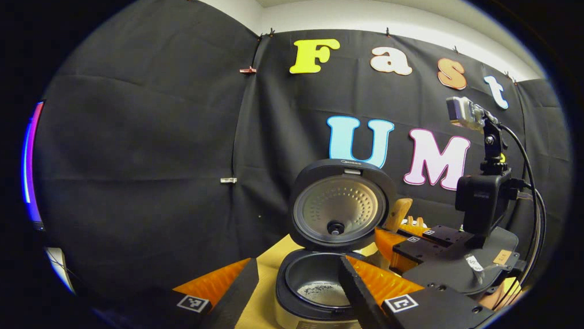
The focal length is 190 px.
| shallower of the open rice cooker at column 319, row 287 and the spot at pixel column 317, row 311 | the spot at pixel column 317, row 311 |
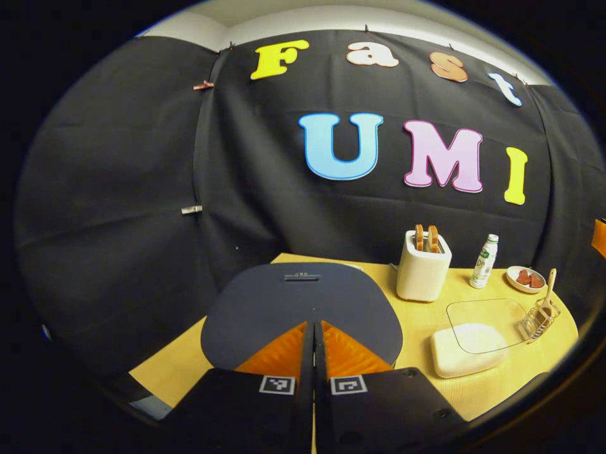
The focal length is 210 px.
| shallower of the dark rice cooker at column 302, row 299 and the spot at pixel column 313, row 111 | the dark rice cooker at column 302, row 299 |
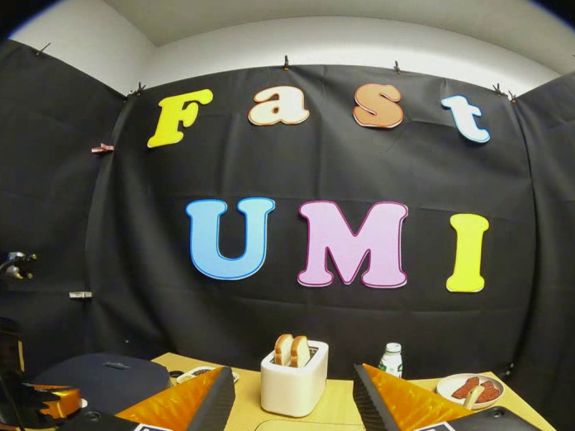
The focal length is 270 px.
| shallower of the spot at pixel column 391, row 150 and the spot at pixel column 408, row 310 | the spot at pixel column 408, row 310 |
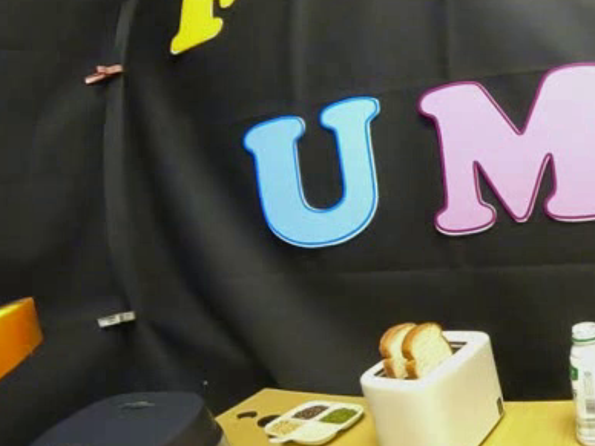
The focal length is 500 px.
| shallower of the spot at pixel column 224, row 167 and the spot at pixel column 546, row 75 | the spot at pixel column 546, row 75 |
